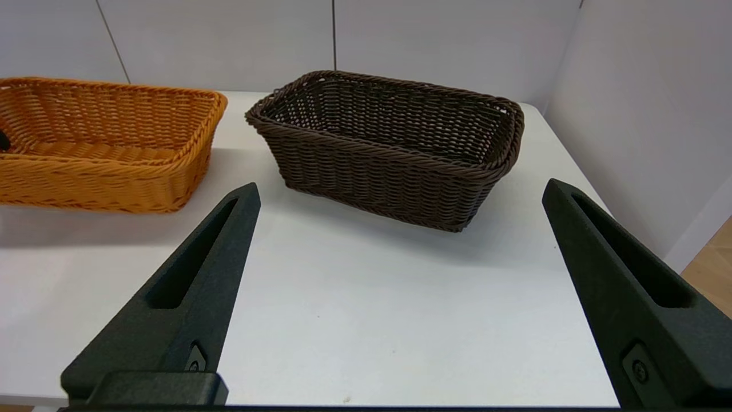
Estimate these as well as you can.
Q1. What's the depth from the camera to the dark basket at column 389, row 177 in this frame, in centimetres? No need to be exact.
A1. That's 36 centimetres.

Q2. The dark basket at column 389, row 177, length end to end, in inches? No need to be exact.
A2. Roughly 11 inches.

